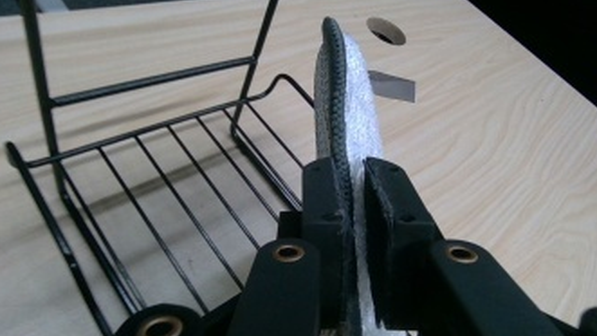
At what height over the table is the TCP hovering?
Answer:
The tips are 0.115 m up.
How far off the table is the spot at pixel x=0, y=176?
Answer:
It's 0.000 m up.
